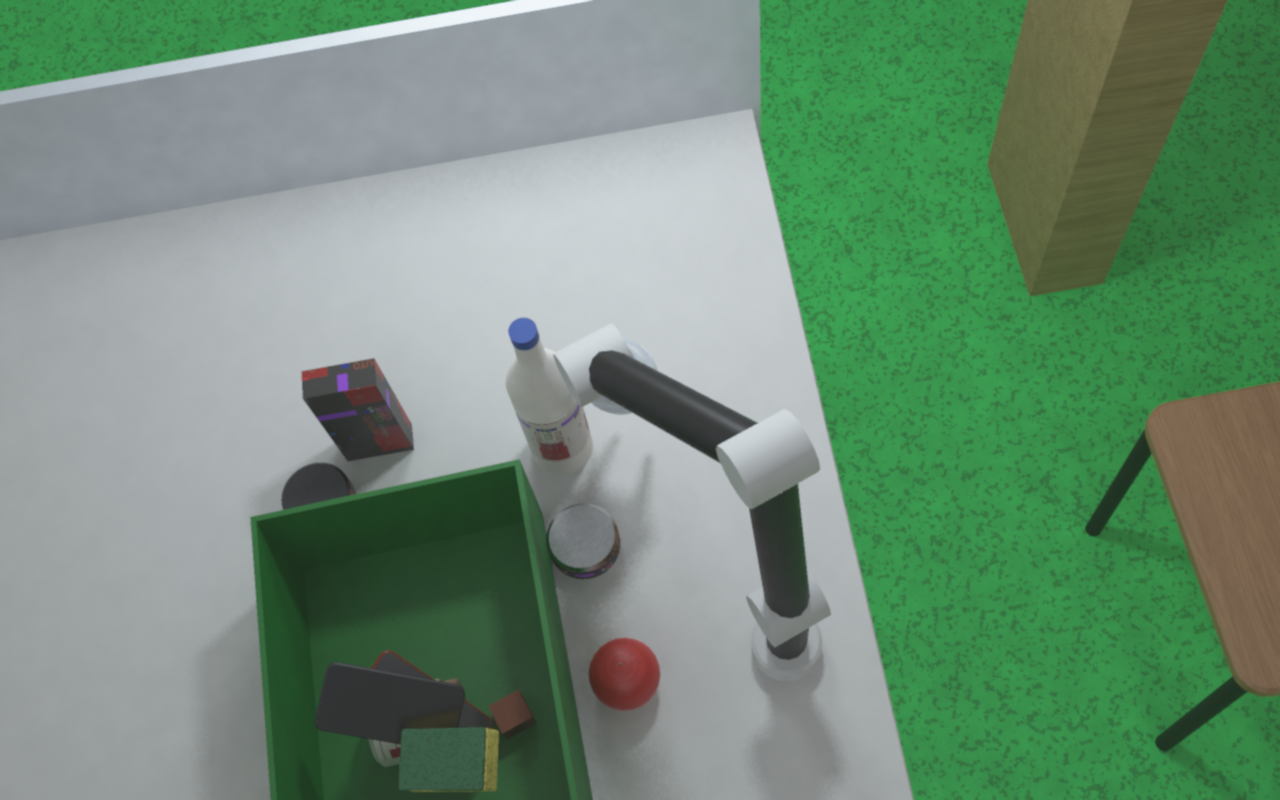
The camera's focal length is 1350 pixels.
Q1. Would the can at [583, 541] be more than 2 metres from the camera in this shot?
A1. No

Q2. Please give distance of pixel [296, 497] from the can at [583, 541]. Give it in m.
A2. 0.35 metres

Q3. Who's farther from the camera here, pixel [329, 173] or the box at [358, 409]?
A3. Pixel [329, 173]

